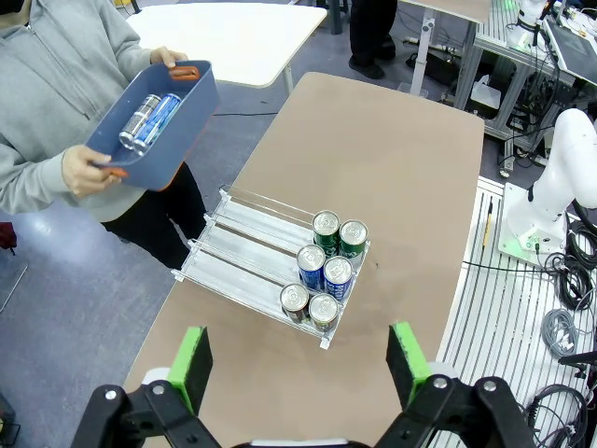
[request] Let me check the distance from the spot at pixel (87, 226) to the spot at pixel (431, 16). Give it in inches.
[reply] 93.8 in.
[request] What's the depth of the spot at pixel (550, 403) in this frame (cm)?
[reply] 62.3 cm.
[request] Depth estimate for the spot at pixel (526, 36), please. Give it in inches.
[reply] 46.9 in.
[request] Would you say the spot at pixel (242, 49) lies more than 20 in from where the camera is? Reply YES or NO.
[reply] YES.
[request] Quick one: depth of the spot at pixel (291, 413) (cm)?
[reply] 59.4 cm.
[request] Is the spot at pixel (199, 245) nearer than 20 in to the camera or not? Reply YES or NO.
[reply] NO.
